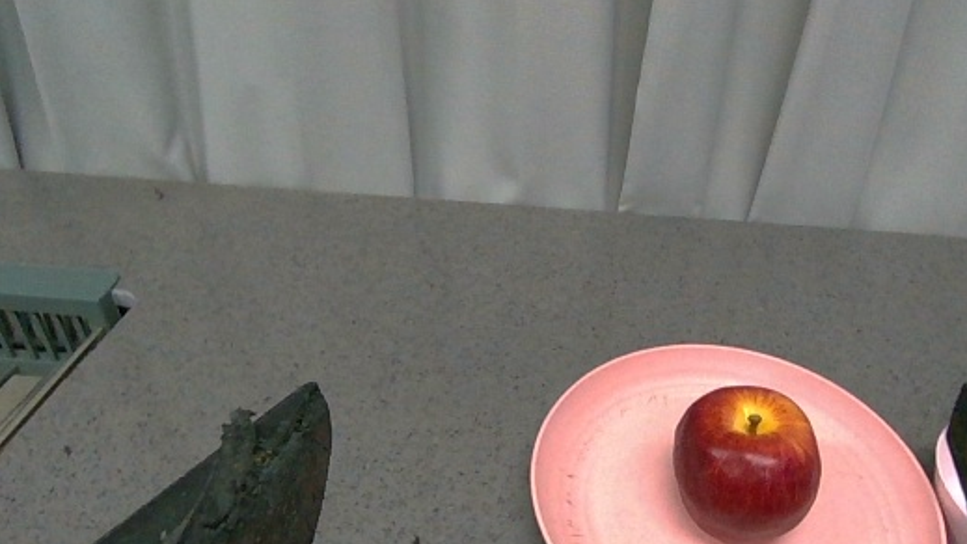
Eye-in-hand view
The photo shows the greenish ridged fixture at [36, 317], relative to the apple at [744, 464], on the left.
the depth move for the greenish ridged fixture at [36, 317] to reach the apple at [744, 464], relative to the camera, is closer
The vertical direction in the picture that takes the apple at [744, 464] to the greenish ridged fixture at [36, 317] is up.
